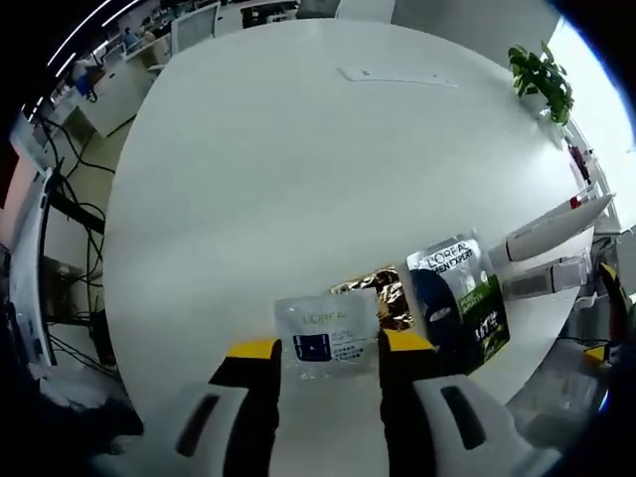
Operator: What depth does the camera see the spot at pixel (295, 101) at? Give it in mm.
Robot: approximately 257 millimeters
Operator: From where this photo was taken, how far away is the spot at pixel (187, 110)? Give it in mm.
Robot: approximately 259 millimeters
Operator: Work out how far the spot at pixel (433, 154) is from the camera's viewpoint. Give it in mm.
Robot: approximately 235 millimeters
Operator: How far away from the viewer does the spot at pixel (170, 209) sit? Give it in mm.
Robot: approximately 201 millimeters
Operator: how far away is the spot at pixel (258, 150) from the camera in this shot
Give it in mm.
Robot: approximately 226 millimeters
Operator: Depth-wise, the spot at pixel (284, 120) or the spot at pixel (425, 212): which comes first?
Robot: the spot at pixel (425, 212)
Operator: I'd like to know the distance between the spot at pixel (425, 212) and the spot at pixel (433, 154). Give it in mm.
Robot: approximately 95 millimeters
